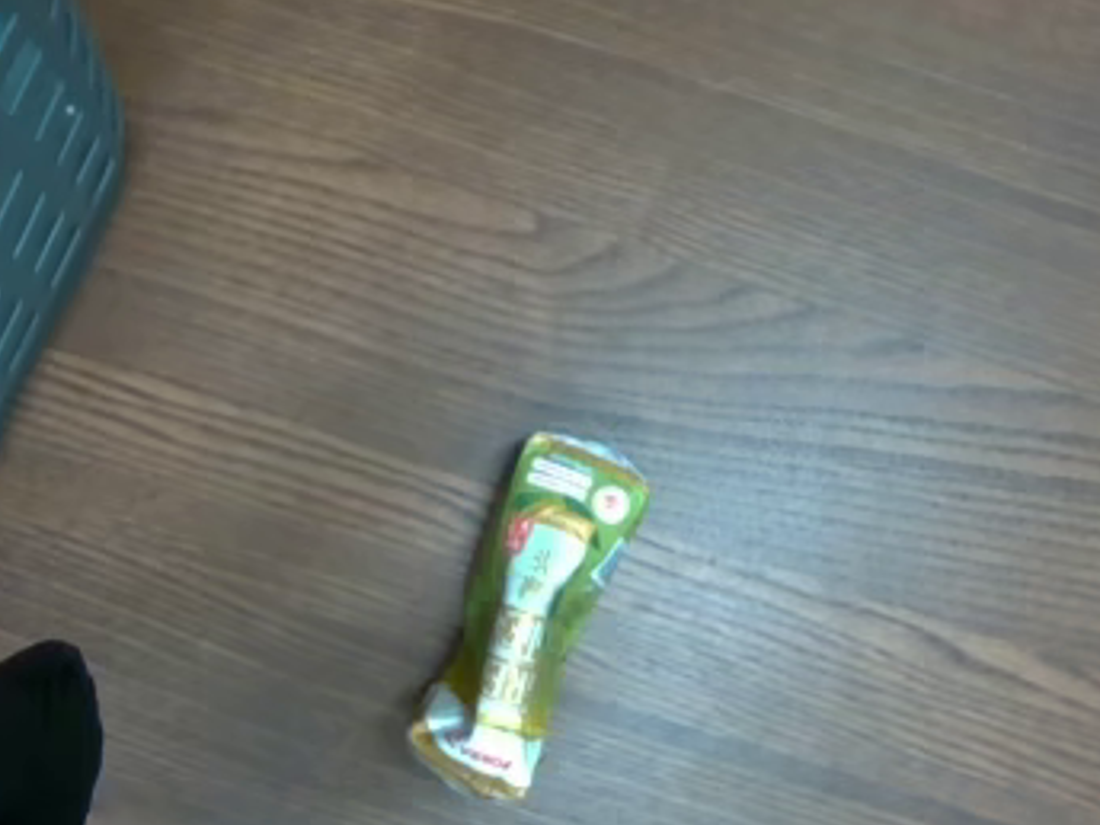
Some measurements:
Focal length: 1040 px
(1) Determine the length of the green packet.
Solution: close to 13.7 centimeters
(2) Is the green packet's width under 2 centimeters?
Solution: No
(3) What depth would a depth sensor at the camera report for the green packet?
Solution: It's roughly 39.7 centimeters from the lens.
